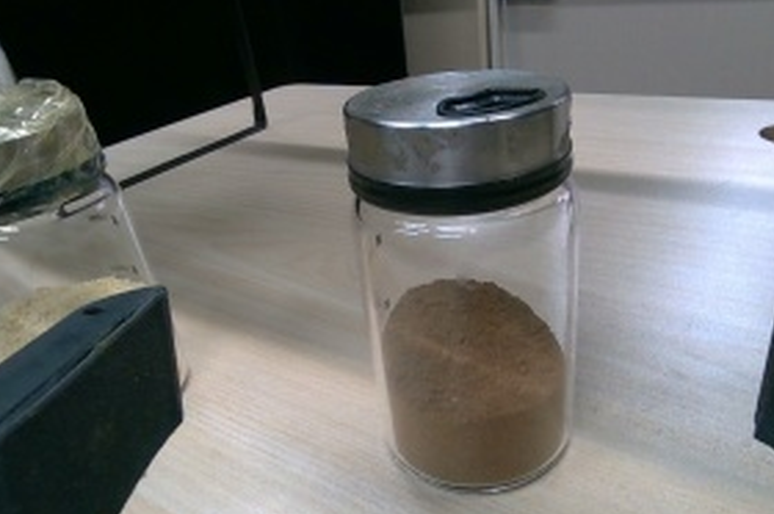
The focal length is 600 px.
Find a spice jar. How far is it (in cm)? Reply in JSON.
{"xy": [460, 142], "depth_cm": 12.6}
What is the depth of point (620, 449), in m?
0.182
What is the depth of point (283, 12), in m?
1.340
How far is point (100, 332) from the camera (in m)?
0.076
